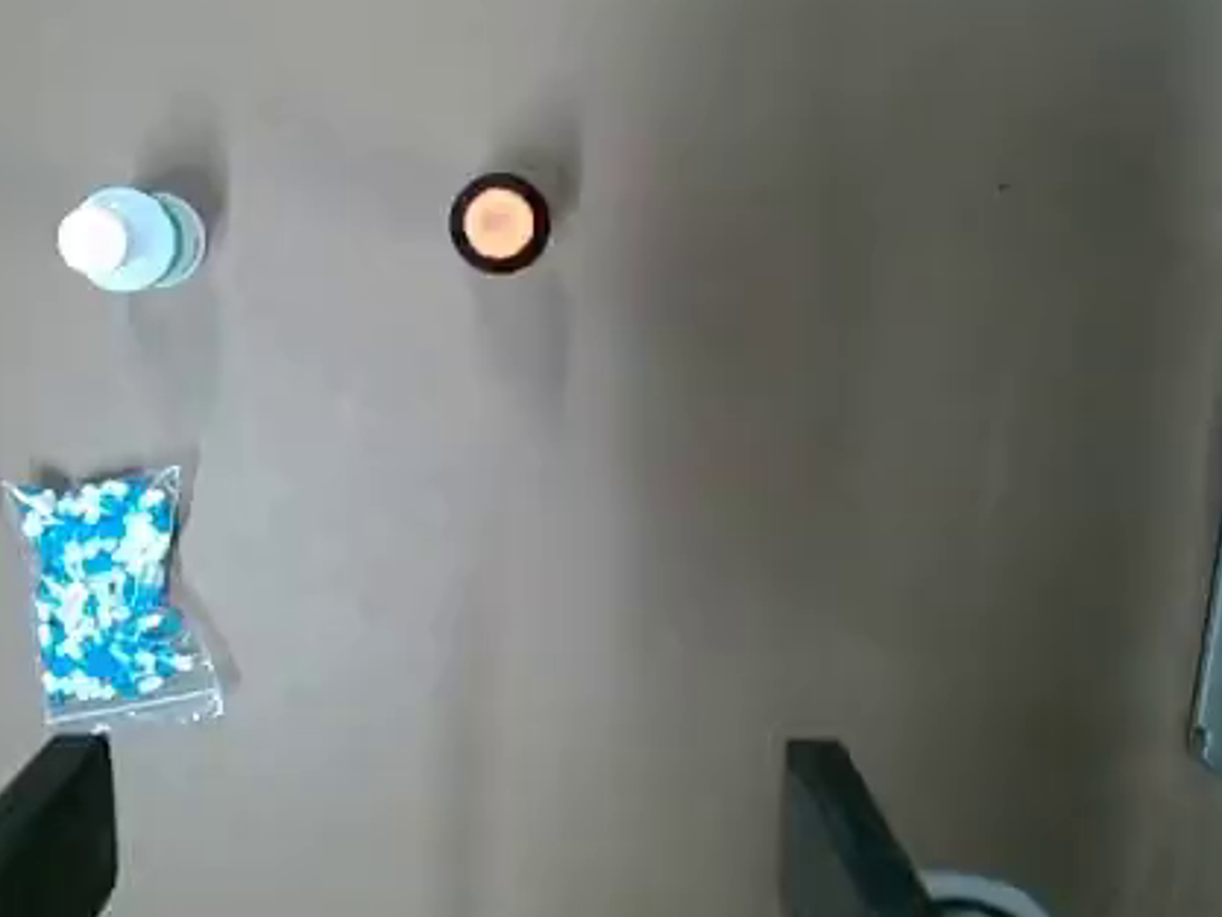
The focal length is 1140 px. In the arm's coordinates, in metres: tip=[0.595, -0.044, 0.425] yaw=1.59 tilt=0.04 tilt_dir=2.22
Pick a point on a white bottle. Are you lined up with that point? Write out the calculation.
White bottle: pixel (130, 238)
Spot straight below the gripper: (487, 401)
Offset right in the picture ≈ -0.148 m
Offset up in the picture ≈ 0.080 m
Picture right, in the arm's axes = (cos(yaw), sin(yaw)) = (cos(1.59), sin(1.59)) = (-0.019, 1.000)
Picture up, in the arm's axes = (-sin(yaw), cos(yaw)) = (-1.000, -0.019)
Move = offset right · picture right + offset up · picture up = -0.148 · (-0.019, 1.000) + 0.080 · (-1.000, -0.019) = (-0.077, -0.150) m
New position = tip + move = (0.595, -0.044) + (-0.077, -0.150) = (0.518, -0.194) m
Length of the move = √((-0.077)² + (-0.150)²) = 0.169 m
Lined up (within 0.02 m)? 0.169 ≥ 0.02, so no
